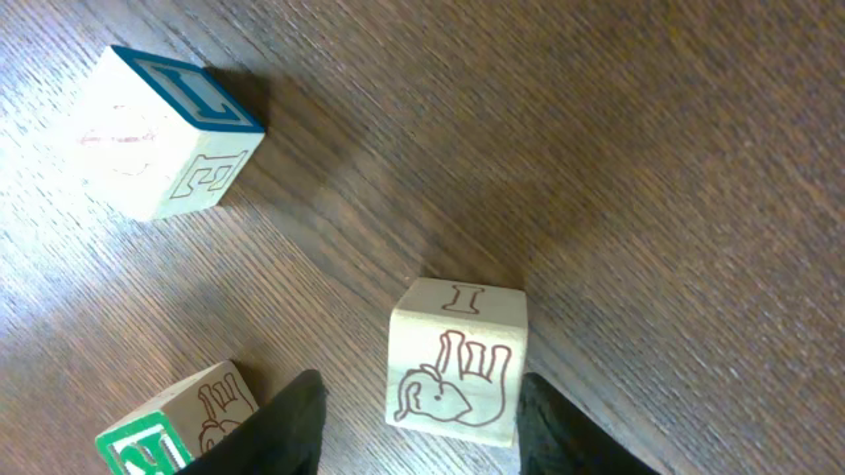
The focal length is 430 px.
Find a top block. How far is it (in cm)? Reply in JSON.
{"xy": [165, 137], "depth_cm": 10.0}
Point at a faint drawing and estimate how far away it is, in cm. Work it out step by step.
Pixel: (439, 397)
Edges: (406, 373), (503, 384)
Size in pixels = √((503 - 406)² + (384 - 373)²) = 98 px
Physical size ≈ 2.2 cm
Distance = focal length × physical size / size in pixels = 430 × 2.2 / 98 = 9.7 cm
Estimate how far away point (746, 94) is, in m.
0.099
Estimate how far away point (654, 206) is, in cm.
10.8
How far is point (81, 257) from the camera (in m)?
0.151
